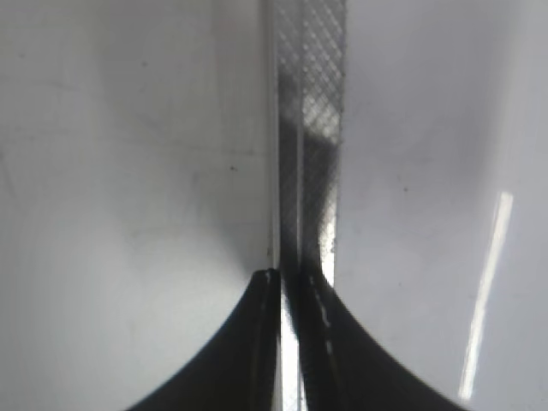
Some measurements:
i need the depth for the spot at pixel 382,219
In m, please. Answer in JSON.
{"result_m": 0.122}

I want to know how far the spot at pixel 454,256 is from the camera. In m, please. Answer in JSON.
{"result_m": 0.131}

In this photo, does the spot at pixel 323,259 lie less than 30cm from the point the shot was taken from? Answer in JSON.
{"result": true}

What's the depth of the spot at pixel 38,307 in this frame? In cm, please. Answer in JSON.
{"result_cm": 12.4}

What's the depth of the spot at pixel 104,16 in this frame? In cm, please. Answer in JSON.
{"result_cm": 9.6}

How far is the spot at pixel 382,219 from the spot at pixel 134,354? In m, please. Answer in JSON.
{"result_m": 0.087}

